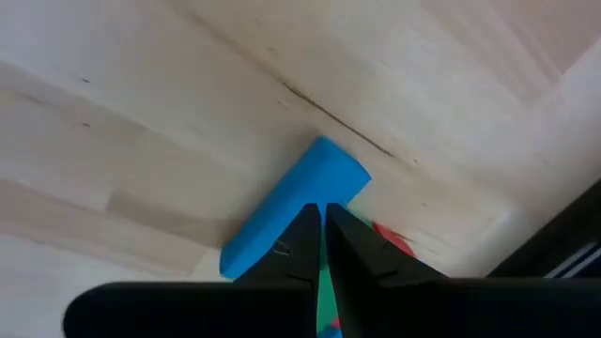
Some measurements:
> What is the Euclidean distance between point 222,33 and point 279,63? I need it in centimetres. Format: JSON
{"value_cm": 2.2}
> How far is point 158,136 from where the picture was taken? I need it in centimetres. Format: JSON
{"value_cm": 11.9}
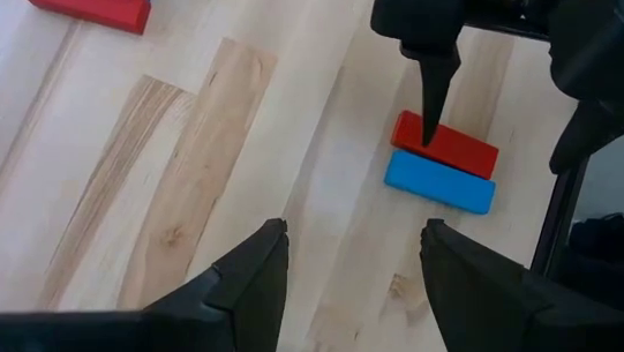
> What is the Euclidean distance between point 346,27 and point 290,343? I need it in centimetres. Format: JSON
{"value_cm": 23.2}
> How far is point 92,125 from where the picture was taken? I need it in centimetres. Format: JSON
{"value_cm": 26.0}
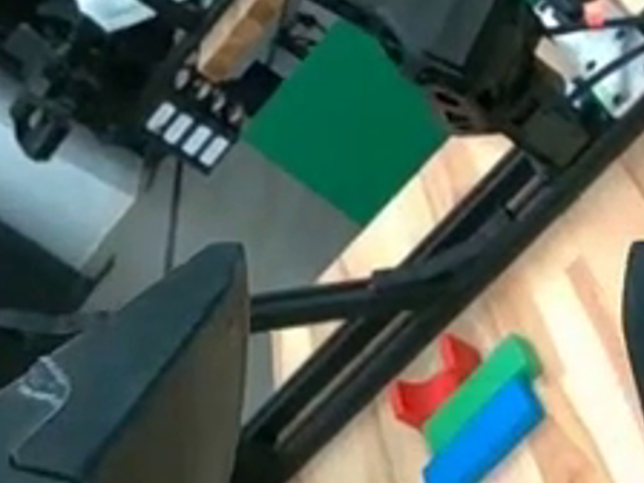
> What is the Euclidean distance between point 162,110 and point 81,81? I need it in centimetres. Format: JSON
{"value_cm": 16.1}
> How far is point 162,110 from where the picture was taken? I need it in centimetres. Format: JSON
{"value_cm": 183.1}
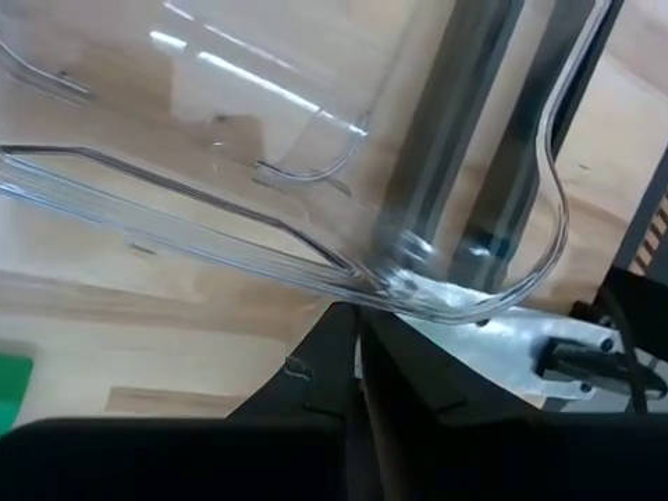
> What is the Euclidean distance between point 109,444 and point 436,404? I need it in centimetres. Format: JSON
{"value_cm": 4.3}
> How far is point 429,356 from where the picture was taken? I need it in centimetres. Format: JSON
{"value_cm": 7.7}
